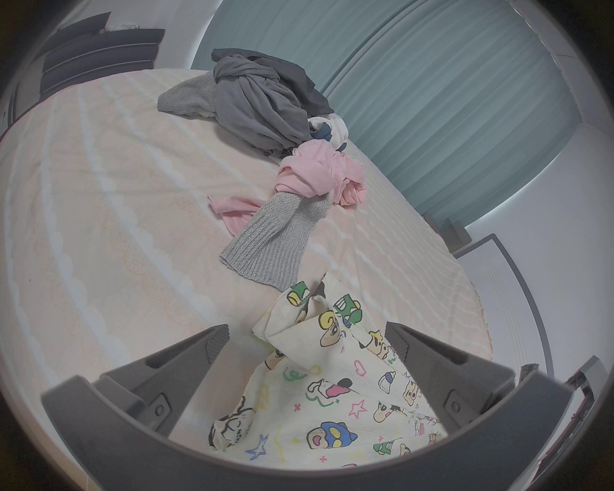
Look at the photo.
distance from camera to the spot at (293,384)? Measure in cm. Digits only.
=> 11.8
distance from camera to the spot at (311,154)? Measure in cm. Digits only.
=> 24.1
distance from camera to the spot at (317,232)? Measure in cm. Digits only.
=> 26.5
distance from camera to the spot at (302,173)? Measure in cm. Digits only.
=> 18.1
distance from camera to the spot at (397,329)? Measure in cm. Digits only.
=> 7.7
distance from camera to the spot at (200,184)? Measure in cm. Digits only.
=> 18.1
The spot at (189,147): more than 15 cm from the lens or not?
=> Yes
